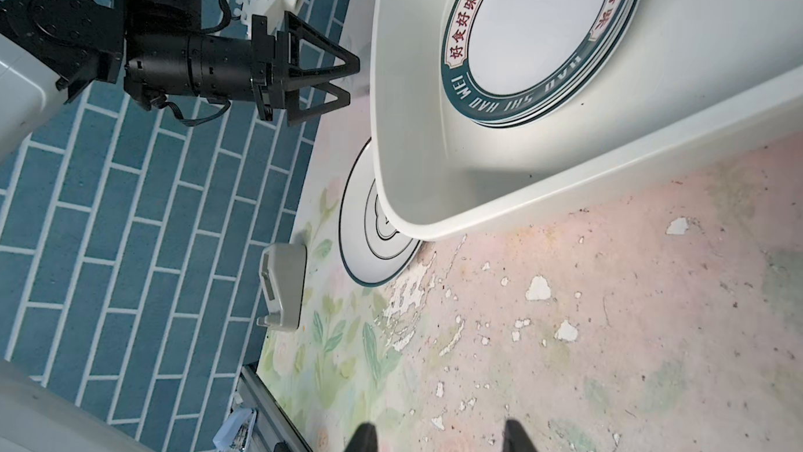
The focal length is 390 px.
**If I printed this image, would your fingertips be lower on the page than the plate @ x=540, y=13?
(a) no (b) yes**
(b) yes

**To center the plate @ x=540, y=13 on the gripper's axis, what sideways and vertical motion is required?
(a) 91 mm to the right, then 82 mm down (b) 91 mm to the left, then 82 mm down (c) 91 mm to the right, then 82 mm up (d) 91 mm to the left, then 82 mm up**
(c) 91 mm to the right, then 82 mm up

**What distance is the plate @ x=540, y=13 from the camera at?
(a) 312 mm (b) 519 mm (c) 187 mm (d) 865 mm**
(a) 312 mm

